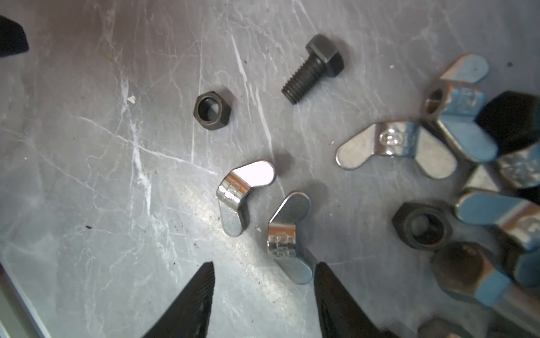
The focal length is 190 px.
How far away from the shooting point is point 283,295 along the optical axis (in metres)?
0.121

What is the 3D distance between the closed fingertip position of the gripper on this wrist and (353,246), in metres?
0.058

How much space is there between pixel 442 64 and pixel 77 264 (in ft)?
0.962

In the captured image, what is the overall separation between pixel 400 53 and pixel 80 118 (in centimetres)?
24.3

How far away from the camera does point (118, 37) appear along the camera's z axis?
0.154 m

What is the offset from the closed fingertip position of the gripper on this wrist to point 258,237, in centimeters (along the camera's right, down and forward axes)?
(-0.3, -0.5, 3.1)

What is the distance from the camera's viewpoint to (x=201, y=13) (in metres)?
0.137

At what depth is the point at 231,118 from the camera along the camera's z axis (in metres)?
0.131

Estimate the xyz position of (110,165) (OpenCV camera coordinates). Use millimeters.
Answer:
(-124, 1, 153)

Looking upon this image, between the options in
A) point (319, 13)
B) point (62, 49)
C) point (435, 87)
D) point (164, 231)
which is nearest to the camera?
point (435, 87)

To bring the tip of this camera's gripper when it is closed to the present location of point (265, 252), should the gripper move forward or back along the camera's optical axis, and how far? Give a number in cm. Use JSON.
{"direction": "forward", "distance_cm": 3.0}

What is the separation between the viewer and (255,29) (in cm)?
12.8

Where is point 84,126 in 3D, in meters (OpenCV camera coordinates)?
(-0.152, -0.030, 0.160)

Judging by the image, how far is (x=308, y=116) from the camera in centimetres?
12.0

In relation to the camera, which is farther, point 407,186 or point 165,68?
point 165,68

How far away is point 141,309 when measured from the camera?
0.145 meters

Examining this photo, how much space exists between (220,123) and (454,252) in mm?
143

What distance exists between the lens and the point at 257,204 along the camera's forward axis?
0.414 feet

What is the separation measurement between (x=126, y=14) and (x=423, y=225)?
0.250 m

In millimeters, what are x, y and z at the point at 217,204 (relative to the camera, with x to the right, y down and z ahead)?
(-33, 26, 133)

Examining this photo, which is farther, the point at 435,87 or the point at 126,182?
the point at 126,182

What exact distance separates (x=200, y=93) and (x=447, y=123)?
0.145 metres

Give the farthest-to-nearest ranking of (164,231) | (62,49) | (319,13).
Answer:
(62,49)
(164,231)
(319,13)

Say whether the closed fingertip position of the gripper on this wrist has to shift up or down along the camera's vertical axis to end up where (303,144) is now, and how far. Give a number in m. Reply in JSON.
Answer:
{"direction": "up", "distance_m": 0.062}

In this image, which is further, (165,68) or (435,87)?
(165,68)

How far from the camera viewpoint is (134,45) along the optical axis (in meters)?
0.150

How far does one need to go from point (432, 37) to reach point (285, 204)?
0.395ft
